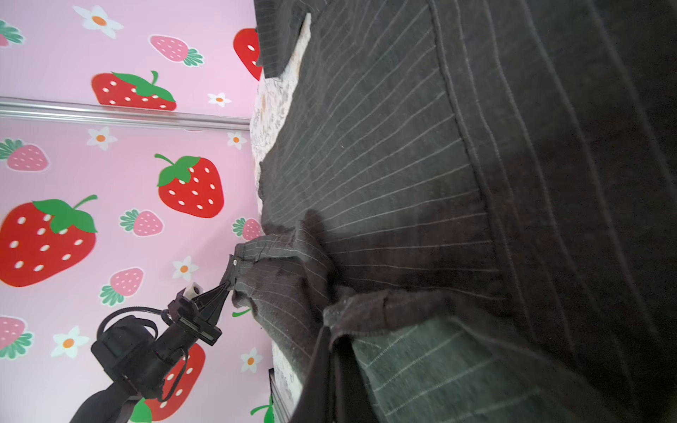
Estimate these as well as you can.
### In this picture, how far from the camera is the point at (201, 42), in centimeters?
Depth: 49 centimeters.

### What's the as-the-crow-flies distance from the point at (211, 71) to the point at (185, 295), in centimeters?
Around 49 centimeters.

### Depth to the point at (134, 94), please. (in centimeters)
Its depth is about 61 centimeters.

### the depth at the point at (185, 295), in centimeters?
Roughly 52 centimeters from the viewpoint.

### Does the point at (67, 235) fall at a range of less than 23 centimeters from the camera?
No.

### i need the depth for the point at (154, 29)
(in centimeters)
46 centimeters.

